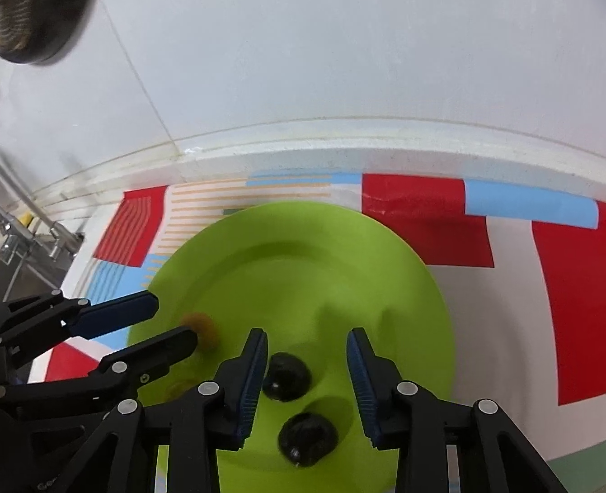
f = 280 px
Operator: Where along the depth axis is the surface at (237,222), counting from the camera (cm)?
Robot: 21.5
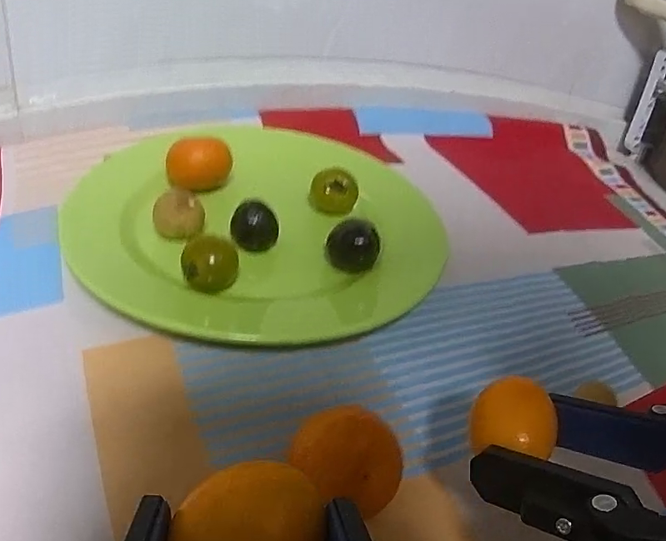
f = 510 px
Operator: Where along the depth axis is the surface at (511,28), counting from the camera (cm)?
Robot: 47.5
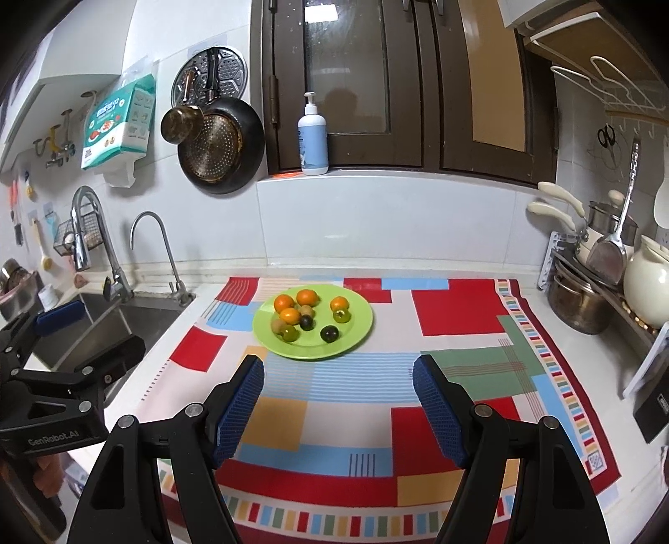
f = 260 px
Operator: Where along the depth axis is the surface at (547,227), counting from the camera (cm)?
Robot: 47.4
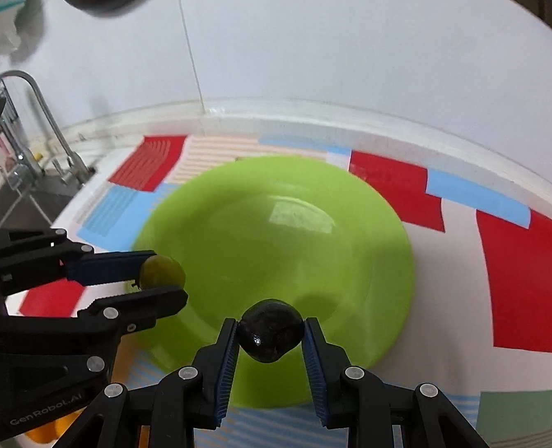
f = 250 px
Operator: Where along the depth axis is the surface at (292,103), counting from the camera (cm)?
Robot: 26.0
